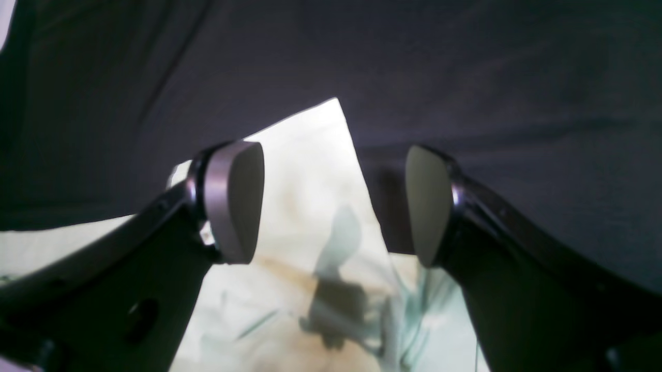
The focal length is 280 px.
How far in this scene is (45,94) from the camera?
0.339 m

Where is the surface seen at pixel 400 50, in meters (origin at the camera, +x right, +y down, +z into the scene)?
(0.053, -0.105, 0.218)

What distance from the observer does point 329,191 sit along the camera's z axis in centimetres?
22.9

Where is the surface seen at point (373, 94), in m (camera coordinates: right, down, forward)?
(0.032, -0.072, 0.222)

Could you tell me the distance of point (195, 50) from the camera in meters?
0.272

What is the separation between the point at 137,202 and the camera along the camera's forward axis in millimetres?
290

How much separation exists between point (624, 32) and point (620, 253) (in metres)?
0.142

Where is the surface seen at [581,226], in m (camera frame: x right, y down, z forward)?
(0.159, 0.026, 0.179)

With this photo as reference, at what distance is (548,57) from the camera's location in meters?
0.190

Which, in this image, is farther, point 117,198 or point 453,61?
point 117,198

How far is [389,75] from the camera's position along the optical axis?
8.65 inches

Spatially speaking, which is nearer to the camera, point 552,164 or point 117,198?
point 552,164

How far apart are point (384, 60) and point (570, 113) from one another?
131 millimetres

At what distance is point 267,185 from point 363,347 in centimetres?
14.9

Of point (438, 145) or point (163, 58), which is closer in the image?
point (438, 145)

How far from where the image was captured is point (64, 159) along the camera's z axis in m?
0.324

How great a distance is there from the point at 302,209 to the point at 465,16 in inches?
7.49

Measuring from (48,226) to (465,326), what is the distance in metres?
0.449

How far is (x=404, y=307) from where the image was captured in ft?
0.682

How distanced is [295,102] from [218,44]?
100mm

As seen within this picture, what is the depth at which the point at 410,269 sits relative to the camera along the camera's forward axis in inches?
8.17
